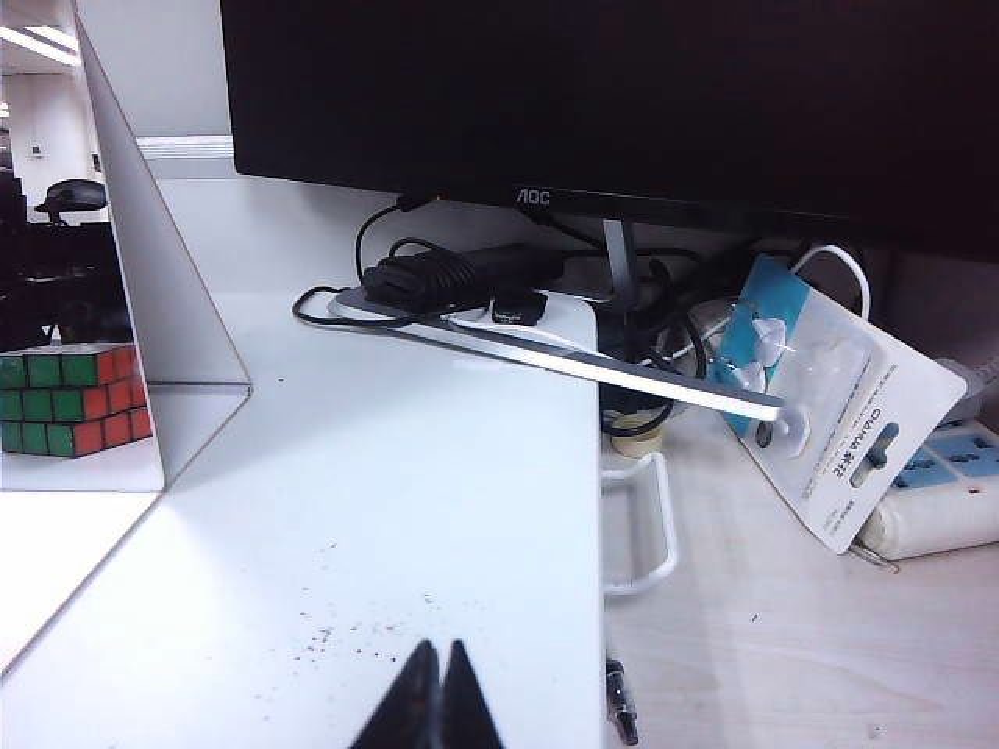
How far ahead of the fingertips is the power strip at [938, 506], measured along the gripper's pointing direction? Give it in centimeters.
roughly 20.2 cm
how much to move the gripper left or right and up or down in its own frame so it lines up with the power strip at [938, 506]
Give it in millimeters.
right by 212 mm / down by 153 mm
